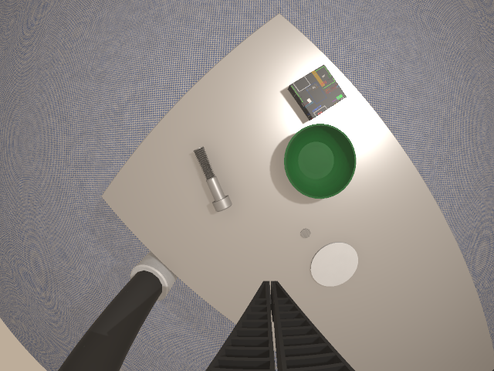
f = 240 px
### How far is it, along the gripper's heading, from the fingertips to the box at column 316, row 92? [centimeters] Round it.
23 centimeters

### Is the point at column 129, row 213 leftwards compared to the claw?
yes

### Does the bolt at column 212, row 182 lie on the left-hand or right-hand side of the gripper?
left

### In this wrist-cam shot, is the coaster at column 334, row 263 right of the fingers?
yes

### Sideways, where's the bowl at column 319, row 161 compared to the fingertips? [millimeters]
right by 98 millimeters

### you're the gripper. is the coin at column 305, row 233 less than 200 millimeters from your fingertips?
no

